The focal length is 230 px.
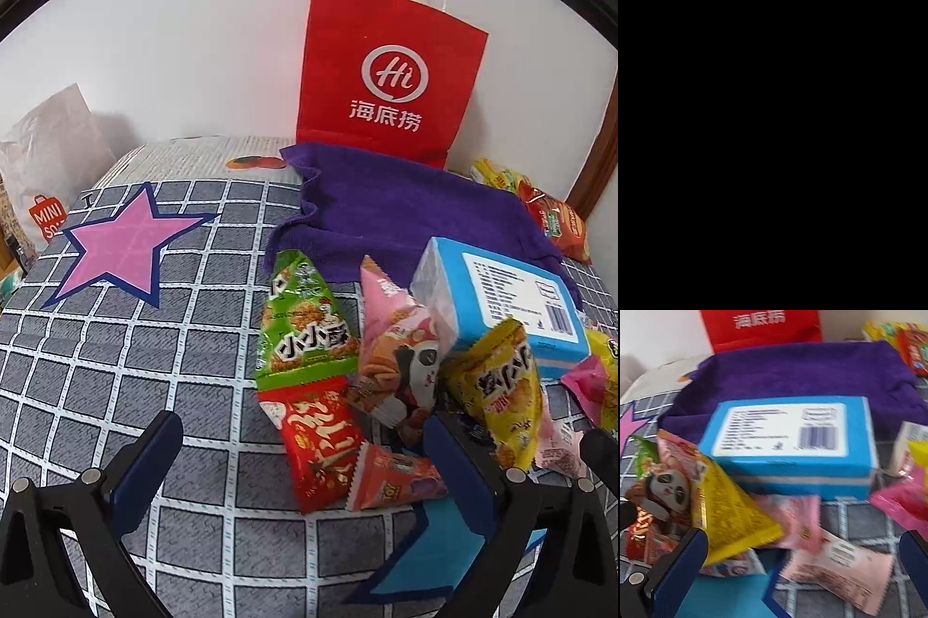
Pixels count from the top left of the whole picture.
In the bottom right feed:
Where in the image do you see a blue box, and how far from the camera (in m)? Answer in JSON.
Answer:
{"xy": [792, 450], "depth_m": 0.179}

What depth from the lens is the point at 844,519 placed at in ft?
0.623

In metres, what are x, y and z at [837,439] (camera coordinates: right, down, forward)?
(0.051, -0.020, 0.177)

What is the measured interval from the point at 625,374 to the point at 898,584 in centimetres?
77.9

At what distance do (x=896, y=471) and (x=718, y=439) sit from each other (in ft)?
0.584

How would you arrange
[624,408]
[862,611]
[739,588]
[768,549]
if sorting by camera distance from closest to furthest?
[862,611] < [739,588] < [768,549] < [624,408]

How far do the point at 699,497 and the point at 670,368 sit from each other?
505 mm

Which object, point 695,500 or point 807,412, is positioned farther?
point 807,412

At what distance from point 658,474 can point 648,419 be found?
0.234 m

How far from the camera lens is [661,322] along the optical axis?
1.522ft

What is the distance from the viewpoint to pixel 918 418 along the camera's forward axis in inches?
8.39

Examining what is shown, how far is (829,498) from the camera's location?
0.201 metres

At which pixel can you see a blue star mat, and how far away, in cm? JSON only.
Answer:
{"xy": [733, 617], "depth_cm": 14.9}

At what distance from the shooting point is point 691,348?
527 millimetres

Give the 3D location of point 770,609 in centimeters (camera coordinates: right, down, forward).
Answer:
(-0.6, 11.1, 14.9)

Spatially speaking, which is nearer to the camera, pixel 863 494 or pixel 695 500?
pixel 695 500

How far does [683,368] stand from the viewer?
1.629ft

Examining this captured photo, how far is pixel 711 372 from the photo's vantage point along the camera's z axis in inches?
15.23

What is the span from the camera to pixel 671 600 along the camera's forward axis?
7.1cm

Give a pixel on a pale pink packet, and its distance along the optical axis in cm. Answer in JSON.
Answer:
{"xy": [836, 557], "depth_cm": 15.4}
